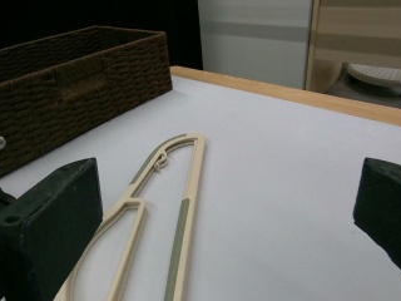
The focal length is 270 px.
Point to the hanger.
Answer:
(168,188)

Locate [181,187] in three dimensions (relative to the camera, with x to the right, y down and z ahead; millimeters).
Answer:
(-24, 46, 341)

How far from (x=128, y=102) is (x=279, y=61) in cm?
121.5

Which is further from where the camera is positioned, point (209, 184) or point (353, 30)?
point (353, 30)

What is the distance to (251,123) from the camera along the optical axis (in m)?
0.440

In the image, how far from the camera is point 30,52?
1.946ft

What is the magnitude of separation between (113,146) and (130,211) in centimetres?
15.3

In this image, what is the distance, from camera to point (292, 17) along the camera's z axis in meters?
1.354

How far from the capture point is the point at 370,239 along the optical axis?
24.9cm

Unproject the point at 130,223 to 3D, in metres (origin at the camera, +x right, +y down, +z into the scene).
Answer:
(-0.077, 0.081, 0.303)

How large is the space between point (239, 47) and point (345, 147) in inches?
54.01

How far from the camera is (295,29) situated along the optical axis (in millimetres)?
1376

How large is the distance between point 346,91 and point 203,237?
5.889 ft

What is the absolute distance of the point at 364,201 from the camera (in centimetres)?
9.0

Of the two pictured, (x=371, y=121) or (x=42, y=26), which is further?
(x=42, y=26)

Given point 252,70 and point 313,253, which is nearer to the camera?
point 313,253

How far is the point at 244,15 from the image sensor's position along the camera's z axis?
1.487 meters

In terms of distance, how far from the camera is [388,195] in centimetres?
8.0
